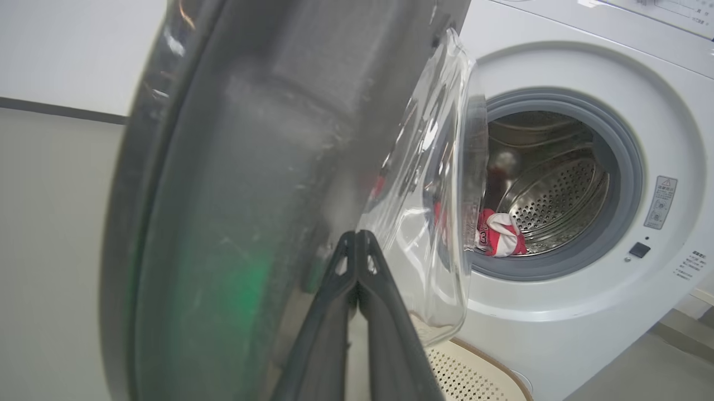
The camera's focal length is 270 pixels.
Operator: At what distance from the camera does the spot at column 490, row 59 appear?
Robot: 0.416 meters, roughly.
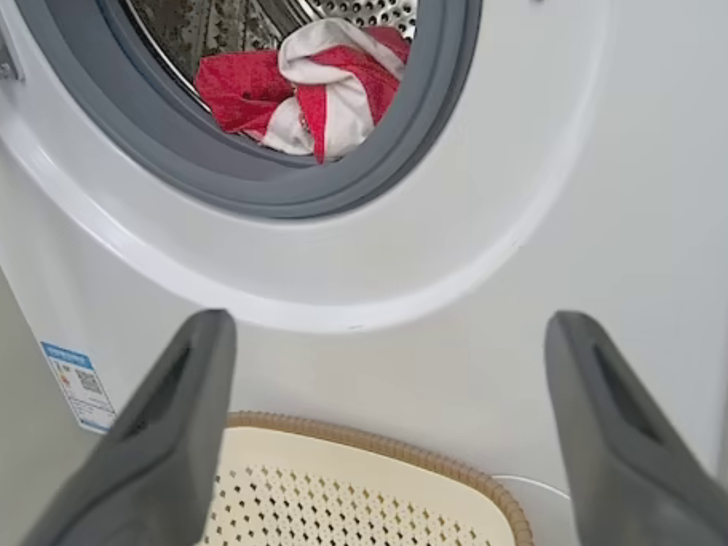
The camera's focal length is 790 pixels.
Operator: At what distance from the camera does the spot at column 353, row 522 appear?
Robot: 0.597 meters, roughly.
